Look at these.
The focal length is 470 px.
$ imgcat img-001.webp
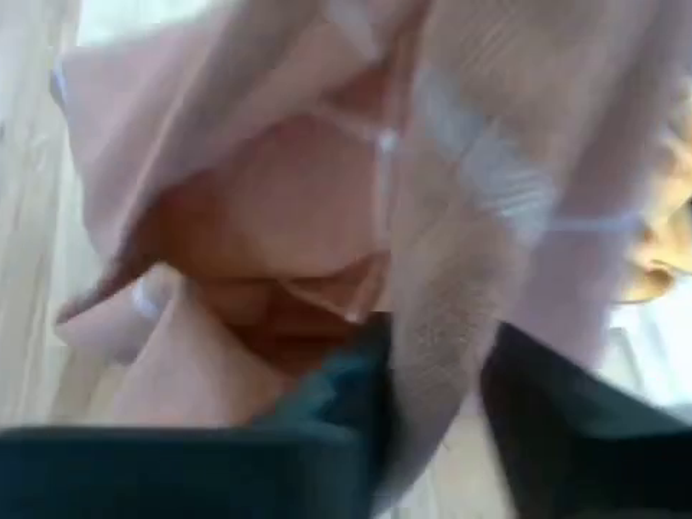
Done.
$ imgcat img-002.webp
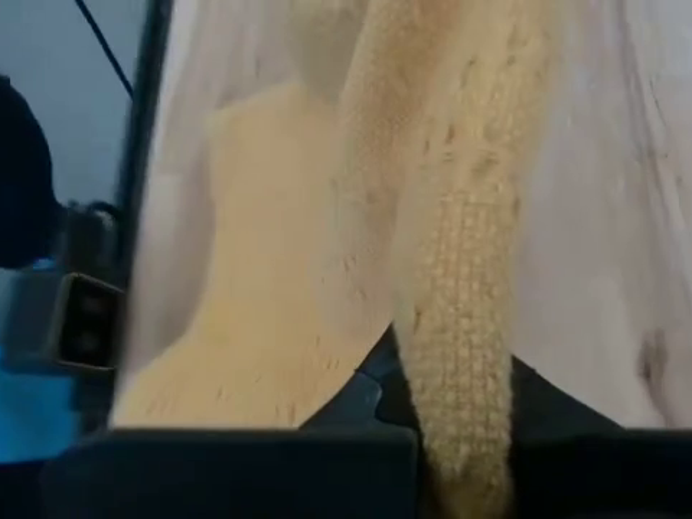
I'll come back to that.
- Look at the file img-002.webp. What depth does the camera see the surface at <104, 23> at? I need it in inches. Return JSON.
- {"result_in": 13.3}
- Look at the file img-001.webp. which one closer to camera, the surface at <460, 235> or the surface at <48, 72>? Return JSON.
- {"result": "surface at <460, 235>"}
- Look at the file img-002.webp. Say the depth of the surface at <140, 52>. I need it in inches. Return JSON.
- {"result_in": 12.9}
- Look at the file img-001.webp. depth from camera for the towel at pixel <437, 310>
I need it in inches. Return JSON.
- {"result_in": 3.4}
